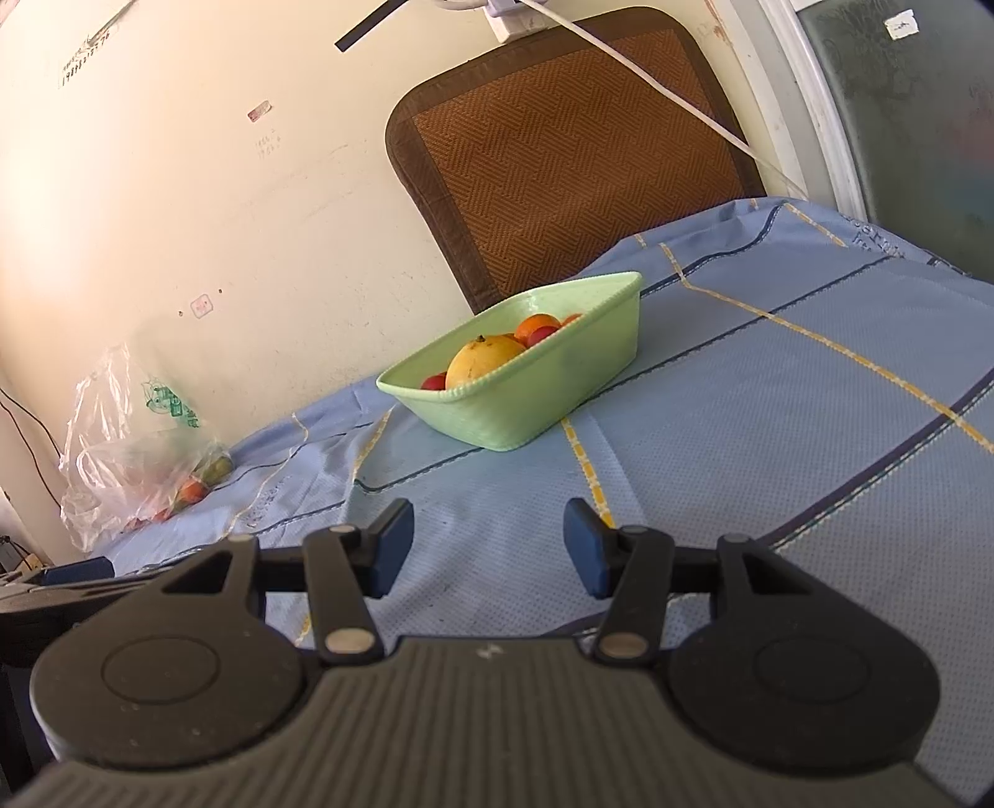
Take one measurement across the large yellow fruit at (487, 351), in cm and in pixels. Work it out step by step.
True size ~ 5.0 cm
Opposite edges: (445, 378), (512, 337)
Apparent size = sqrt((512 - 445)**2 + (378 - 337)**2) = 79 px
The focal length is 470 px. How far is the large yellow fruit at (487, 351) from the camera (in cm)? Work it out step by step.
Distance from the camera = focal length * true size / apparent size = 470 * 5.0 / 79 = 29.7 cm
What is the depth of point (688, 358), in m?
0.28
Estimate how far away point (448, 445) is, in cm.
32.8
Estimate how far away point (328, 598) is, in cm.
6.8
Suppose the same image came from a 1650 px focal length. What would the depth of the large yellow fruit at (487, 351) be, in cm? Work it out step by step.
Distance from the camera = focal length * true size / apparent size = 1650 * 5.0 / 79 = 104.4 cm
